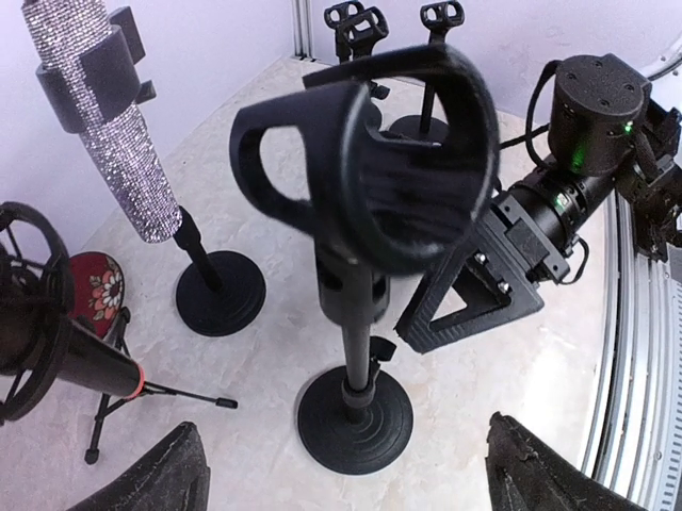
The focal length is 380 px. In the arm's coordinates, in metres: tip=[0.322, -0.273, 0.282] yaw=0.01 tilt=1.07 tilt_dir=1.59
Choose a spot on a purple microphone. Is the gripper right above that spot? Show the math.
Purple microphone: pixel (91, 48)
Going straight down, the gripper lands at: (353, 476)
Offset right in the image ≈ -0.116 m
Offset up in the image ≈ 0.146 m
Image right, in the arm's axes = (cos(yaw), sin(yaw)) = (cos(0.01), sin(0.01)) = (1.000, 0.010)
Image up, in the arm's axes = (-sin(yaw), cos(yaw)) = (-0.010, 1.000)
Move = offset right × image right + offset up × image up = -0.116 × (1.000, 0.010) + 0.146 × (-0.010, 1.000) = (-0.117, 0.145) m
Target = tip + move = (0.322, -0.273) + (-0.117, 0.145) = (0.205, -0.128) m
Length of the move = √((-0.117)² + 0.145²) = 0.186 m
Lined up (within 0.02 m)? 0.186 ≥ 0.02, so no
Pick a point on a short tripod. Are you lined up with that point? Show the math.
Short tripod: pixel (117, 332)
Going straight down, the gripper lands at: (353, 476)
Offset right in the image ≈ -0.255 m
Offset up in the image ≈ 0.132 m
Image right, in the arm's axes = (cos(yaw), sin(yaw)) = (cos(0.01), sin(0.01)) = (1.000, 0.010)
Image up, in the arm's axes = (-sin(yaw), cos(yaw)) = (-0.010, 1.000)
Move = offset right × image right + offset up × image up = -0.255 × (1.000, 0.010) + 0.132 × (-0.010, 1.000) = (-0.256, 0.129) m
Target = tip + move = (0.322, -0.273) + (-0.256, 0.129) = (0.066, -0.144) m
Length of the move = √((-0.256)² + 0.129²) = 0.287 m
Lined up (within 0.02 m)? 0.287 ≥ 0.02, so no
